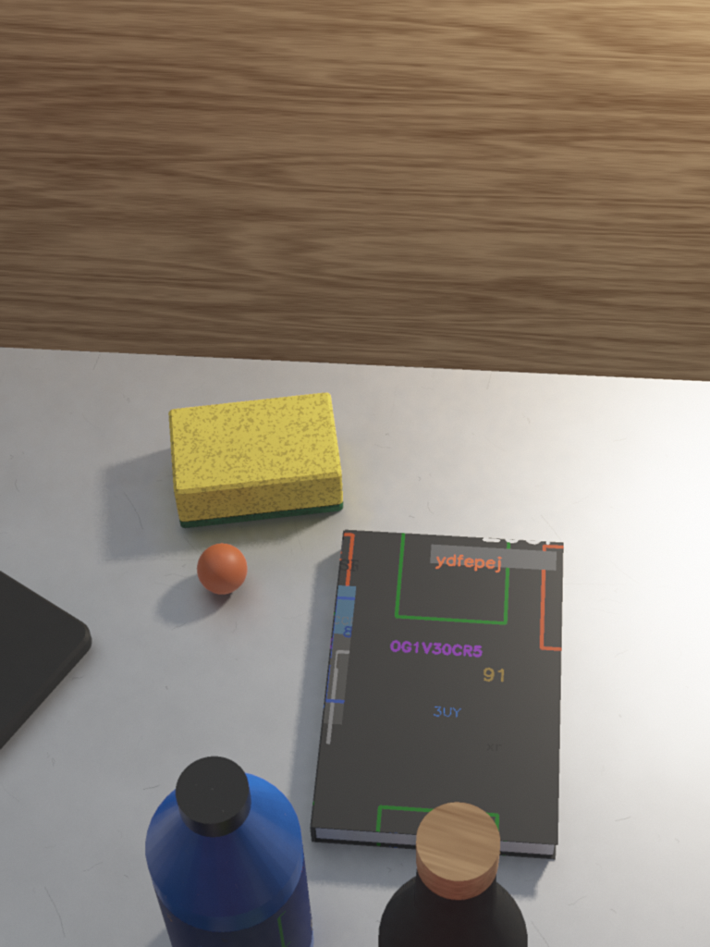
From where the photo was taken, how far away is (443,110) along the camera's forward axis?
46.83 inches

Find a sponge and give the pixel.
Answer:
(255,460)

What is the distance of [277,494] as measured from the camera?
952 mm

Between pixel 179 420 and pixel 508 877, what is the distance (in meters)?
0.32

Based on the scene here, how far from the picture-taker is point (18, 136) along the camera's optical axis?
1.24 m

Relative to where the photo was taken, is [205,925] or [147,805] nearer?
[205,925]

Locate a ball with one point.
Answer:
[222,569]

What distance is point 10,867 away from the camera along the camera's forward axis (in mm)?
850

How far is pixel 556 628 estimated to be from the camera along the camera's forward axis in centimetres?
90.3

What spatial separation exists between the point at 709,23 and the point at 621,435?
0.30 metres

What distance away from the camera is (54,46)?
3.848 feet

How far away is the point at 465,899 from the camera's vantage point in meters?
0.61

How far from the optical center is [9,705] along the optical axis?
891mm

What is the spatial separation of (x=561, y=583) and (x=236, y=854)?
0.29 m

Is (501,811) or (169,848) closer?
(169,848)

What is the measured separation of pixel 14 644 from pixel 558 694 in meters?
0.29

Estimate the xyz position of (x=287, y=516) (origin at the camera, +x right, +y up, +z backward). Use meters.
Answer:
(-0.038, -0.025, -0.971)

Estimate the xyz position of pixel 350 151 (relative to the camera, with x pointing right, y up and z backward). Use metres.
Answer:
(-0.003, 0.233, -1.228)

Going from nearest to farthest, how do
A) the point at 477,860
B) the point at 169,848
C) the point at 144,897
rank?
the point at 477,860 → the point at 169,848 → the point at 144,897
